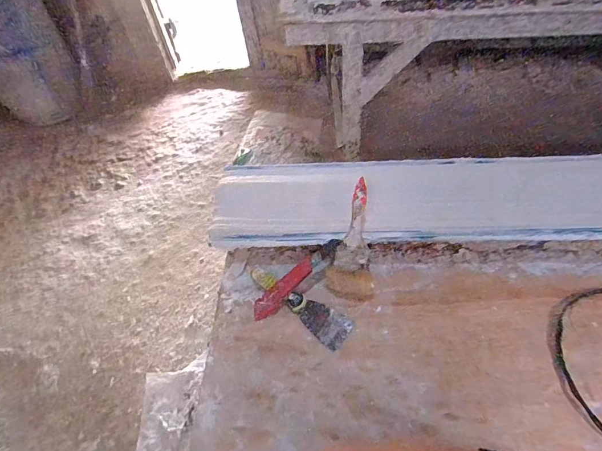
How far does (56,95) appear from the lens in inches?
86.30

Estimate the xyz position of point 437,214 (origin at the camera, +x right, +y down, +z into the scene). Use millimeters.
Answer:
(258, -22, 717)

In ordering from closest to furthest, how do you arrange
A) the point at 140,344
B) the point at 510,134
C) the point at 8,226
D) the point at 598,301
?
the point at 598,301 → the point at 140,344 → the point at 510,134 → the point at 8,226

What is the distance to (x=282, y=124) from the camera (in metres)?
2.219

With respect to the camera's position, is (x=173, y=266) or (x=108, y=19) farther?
(x=108, y=19)

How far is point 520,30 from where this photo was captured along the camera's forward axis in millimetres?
1305

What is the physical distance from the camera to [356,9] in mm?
1261

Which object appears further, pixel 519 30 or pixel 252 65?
pixel 252 65

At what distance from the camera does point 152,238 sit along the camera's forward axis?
1.796 meters

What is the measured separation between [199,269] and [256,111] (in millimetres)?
1105

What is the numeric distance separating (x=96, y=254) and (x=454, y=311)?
5.402 ft

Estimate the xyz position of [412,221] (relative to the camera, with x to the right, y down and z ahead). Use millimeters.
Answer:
(209, -9, 711)

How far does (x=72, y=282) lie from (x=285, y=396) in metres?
1.479

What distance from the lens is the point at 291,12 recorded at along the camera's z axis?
4.252 ft

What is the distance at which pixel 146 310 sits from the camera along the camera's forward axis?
1.563 meters

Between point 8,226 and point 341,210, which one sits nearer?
point 341,210

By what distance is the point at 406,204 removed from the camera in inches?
28.43

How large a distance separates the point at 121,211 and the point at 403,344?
1692 millimetres

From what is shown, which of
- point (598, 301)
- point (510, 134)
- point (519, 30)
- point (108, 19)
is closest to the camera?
point (598, 301)

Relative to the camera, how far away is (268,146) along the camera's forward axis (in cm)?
208.0

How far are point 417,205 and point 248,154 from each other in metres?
1.470

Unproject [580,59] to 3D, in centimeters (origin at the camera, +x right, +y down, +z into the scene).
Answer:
(116.4, -69.4, 156.7)

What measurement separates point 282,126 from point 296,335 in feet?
5.780
